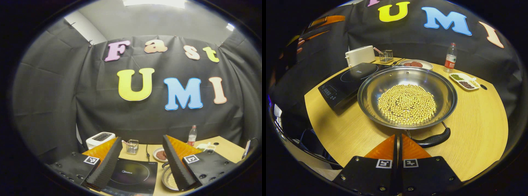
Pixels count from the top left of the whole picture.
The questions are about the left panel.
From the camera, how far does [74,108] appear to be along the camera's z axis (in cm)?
80.0

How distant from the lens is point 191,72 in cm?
65.6

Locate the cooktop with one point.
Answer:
(132,174)

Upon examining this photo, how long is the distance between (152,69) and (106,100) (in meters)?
0.548

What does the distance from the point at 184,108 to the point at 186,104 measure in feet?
0.123

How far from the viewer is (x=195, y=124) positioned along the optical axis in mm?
567

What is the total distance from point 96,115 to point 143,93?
1.654ft

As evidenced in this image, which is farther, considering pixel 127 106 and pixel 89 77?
pixel 89 77

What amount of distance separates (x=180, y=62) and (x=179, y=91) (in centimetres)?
36.6

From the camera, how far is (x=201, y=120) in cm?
55.3

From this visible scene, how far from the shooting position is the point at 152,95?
718mm

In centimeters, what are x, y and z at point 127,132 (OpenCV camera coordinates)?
(-4.1, 34.9, 72.4)

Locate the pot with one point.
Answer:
(168, 180)

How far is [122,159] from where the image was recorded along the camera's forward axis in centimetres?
38.2

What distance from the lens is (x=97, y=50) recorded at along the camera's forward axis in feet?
3.258

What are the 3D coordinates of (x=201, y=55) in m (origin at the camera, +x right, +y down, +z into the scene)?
(0.804, -0.580, 0.642)

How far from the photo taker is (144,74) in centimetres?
75.9

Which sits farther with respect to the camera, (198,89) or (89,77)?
(89,77)
